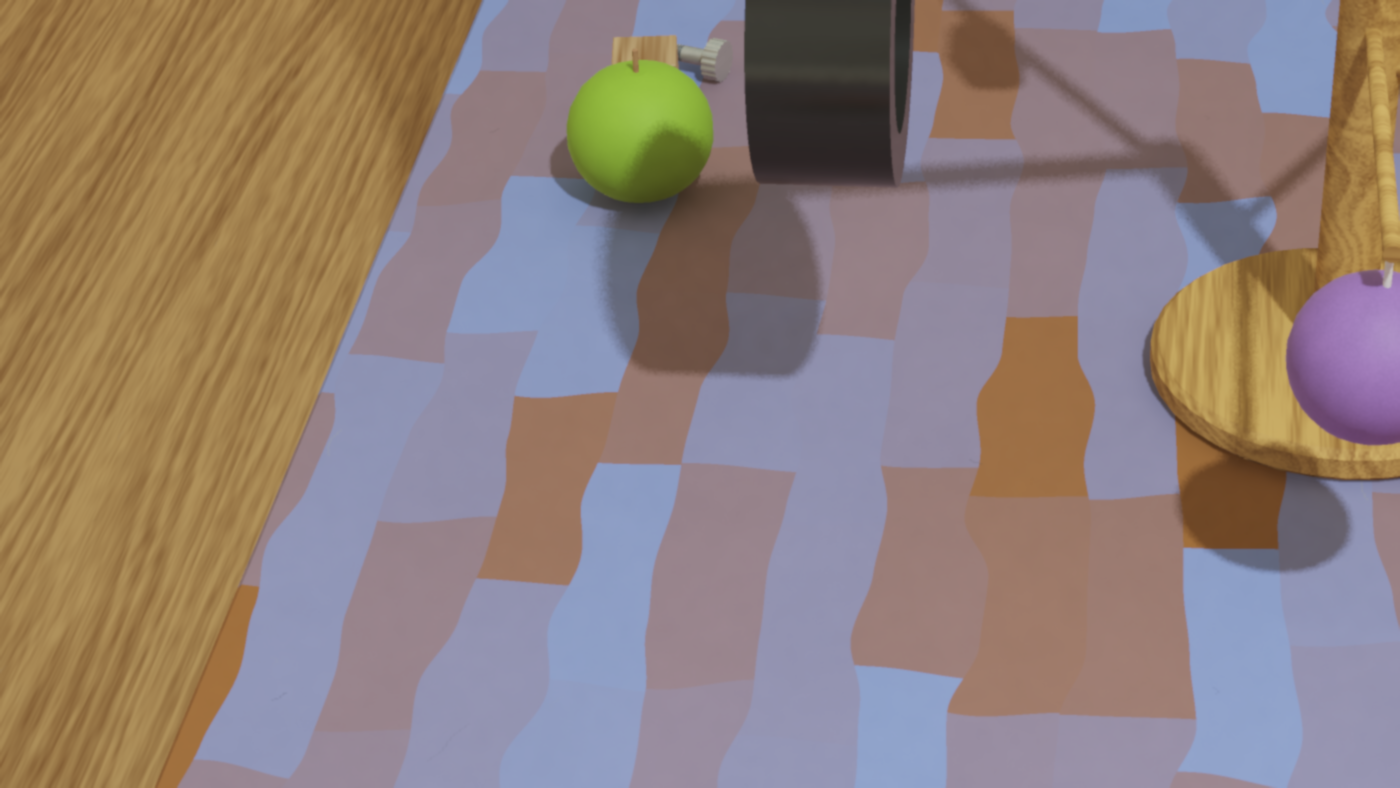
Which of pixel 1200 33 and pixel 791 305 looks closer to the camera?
pixel 791 305

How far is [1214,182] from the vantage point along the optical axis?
4.093 feet

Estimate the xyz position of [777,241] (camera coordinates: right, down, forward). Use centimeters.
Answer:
(3.2, -6.4, 122.5)

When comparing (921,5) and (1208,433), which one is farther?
(921,5)

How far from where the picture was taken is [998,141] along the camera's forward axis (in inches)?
50.56

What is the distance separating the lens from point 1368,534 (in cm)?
104.5

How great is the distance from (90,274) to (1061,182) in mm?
1442

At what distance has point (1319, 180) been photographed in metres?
1.245

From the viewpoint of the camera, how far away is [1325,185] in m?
1.077

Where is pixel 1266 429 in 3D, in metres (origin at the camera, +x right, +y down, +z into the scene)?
(0.208, 0.013, 1.076)

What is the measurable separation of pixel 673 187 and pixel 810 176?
24.4 centimetres

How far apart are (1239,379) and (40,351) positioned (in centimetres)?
152.4

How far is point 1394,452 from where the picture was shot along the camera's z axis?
3.487 feet

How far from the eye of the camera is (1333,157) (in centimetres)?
106.6

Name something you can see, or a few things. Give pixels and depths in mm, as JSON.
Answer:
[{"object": "ball", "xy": [1349, 358], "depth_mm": 919}]

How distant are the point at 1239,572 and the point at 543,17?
0.516 metres

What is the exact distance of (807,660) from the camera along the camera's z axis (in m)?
1.002

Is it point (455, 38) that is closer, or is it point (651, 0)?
point (651, 0)
